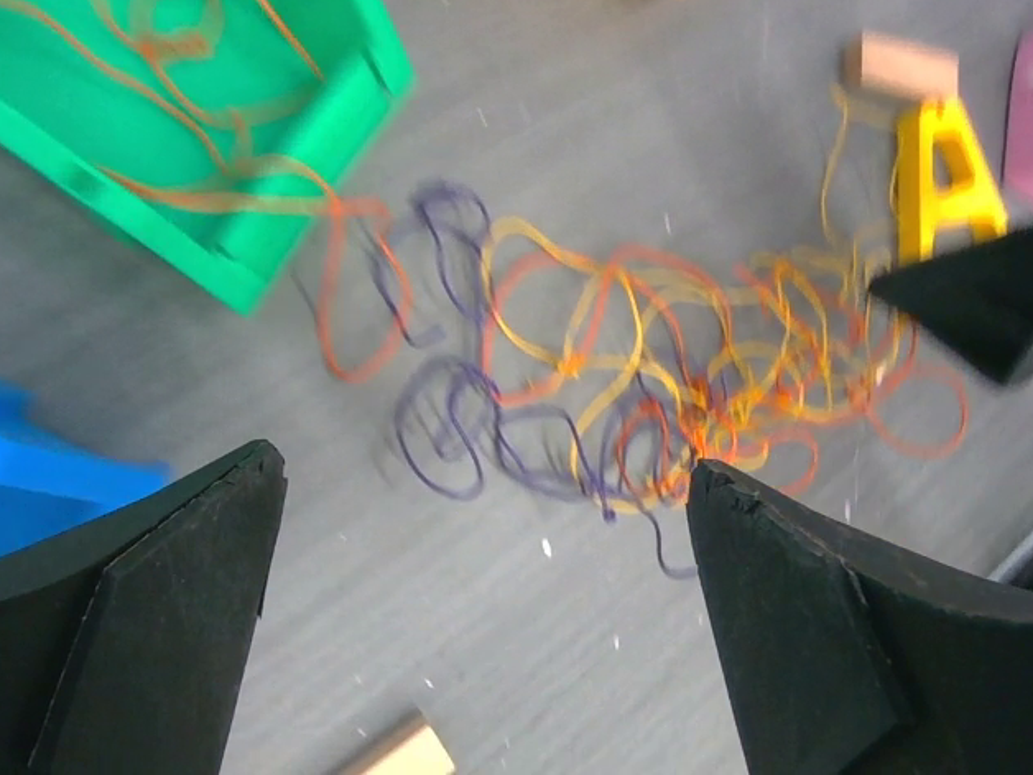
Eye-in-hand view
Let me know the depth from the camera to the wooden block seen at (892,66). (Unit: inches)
15.8 inches
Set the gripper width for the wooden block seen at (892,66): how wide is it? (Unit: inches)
1.3 inches
